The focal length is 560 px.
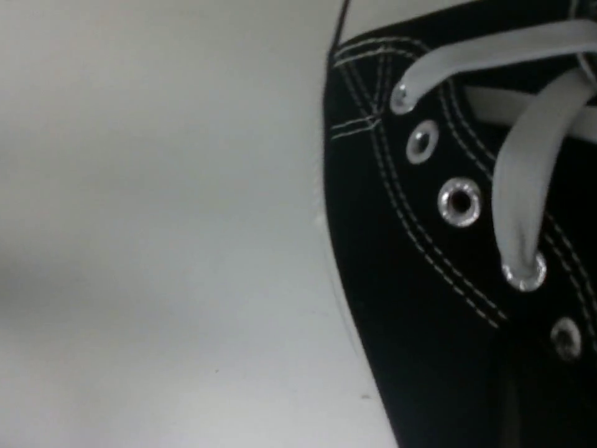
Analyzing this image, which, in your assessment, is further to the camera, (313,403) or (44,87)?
(44,87)

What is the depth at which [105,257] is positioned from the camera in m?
0.248

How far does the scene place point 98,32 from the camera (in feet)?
0.824

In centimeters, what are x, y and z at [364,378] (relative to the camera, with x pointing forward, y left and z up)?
(20.4, -2.4, -5.6)

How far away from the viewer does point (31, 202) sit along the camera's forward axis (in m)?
0.263

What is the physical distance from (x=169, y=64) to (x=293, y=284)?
4.18 inches

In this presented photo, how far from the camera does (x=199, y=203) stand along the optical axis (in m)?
0.232

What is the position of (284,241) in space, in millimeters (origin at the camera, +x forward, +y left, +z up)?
(217, 5, -7)

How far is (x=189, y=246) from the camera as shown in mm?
233

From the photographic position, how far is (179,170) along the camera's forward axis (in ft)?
0.773

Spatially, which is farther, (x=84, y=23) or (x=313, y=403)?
(x=84, y=23)

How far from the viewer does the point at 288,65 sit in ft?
0.713

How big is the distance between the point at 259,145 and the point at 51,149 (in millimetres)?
102

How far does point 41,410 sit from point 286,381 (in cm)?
12.3

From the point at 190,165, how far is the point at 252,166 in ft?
0.092

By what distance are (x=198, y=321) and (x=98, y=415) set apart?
6.6 cm

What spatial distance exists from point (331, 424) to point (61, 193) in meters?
0.154

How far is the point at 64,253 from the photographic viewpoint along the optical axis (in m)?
0.255

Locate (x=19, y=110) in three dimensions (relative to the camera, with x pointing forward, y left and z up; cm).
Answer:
(26.6, 12.8, 5.2)

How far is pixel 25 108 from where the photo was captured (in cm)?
26.5
